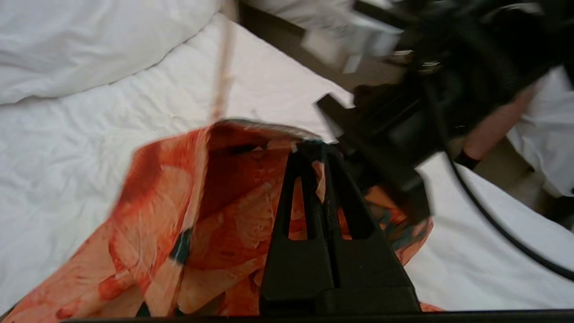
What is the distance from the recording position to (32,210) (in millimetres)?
490

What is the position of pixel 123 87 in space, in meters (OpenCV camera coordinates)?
(-0.415, -0.199, 0.730)

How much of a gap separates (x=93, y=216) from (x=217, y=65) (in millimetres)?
509

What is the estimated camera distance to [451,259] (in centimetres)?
47.4

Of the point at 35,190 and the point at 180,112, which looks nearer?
the point at 35,190

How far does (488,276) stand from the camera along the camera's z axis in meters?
0.463

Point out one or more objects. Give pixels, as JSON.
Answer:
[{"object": "hanger", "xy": [223, 67]}]

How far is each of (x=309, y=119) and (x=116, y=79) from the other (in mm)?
509

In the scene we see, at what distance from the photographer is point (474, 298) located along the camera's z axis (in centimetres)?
44.0

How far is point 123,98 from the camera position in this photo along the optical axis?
0.703 m

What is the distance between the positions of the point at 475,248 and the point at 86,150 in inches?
29.44

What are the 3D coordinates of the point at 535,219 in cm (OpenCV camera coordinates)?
(45.6, 9.8, 53.6)

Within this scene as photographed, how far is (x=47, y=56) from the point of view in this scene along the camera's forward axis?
0.645 meters

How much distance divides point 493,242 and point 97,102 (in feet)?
2.877

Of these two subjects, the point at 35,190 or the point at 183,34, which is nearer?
the point at 35,190

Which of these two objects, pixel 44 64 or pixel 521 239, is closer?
pixel 521 239

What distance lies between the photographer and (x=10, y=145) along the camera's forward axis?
1.913 ft

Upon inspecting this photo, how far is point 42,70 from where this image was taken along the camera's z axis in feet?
2.142
